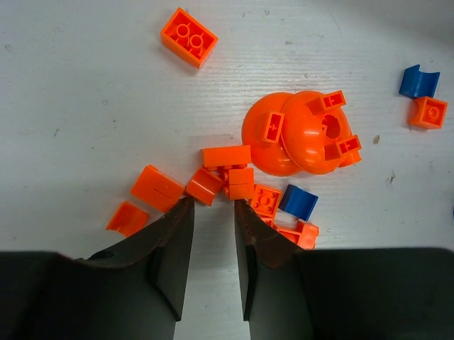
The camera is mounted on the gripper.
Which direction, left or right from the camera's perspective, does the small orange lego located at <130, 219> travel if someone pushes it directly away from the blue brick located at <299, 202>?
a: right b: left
b

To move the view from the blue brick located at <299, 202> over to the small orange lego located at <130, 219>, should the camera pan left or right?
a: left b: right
a

